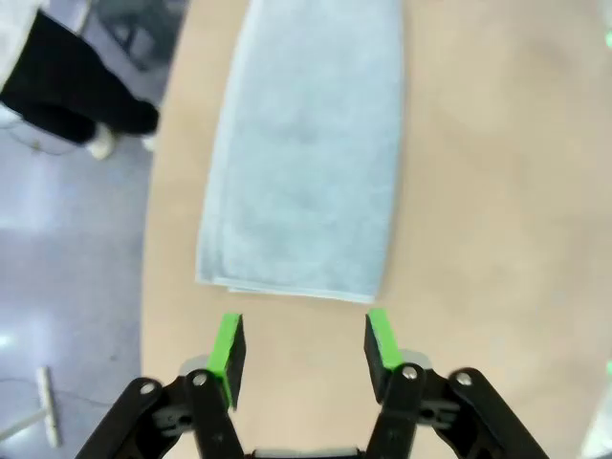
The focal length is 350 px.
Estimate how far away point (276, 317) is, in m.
0.345
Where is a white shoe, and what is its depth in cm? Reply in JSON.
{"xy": [100, 145], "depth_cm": 122.9}
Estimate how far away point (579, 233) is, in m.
0.312
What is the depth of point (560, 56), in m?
0.309
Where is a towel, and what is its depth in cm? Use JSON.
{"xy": [296, 215], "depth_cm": 34.3}
